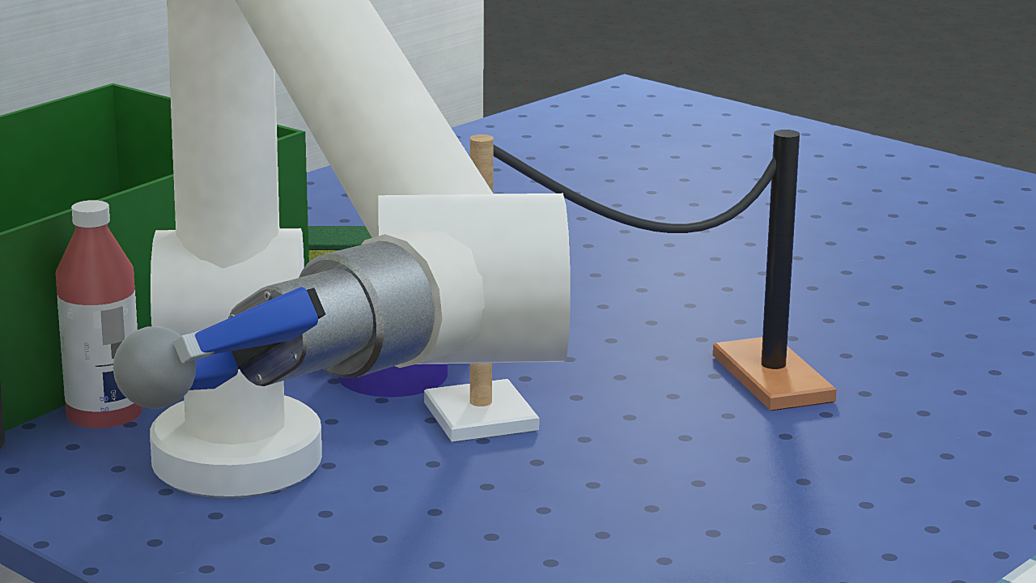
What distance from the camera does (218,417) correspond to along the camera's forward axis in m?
1.68

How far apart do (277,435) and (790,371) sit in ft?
1.53

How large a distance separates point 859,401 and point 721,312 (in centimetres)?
22.6

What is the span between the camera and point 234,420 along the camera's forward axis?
5.498 ft

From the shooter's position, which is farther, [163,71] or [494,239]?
[163,71]

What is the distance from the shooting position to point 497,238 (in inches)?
49.93

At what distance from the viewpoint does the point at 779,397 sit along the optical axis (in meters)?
1.83

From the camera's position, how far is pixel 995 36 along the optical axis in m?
5.59

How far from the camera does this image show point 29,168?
207.7 cm

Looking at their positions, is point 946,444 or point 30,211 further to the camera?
point 30,211

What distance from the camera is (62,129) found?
2099 mm

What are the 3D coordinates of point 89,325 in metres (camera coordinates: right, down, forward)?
(-0.352, 0.028, 1.757)

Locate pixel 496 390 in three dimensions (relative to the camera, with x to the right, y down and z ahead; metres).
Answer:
(-0.018, 0.085, 1.833)

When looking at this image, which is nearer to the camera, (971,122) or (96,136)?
(96,136)

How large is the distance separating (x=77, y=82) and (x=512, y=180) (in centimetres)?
52.4

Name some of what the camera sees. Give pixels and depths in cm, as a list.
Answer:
- bottle (95, 319): 175.5 cm

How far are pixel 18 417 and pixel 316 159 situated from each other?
1.06 metres

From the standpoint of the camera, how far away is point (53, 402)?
1820 millimetres
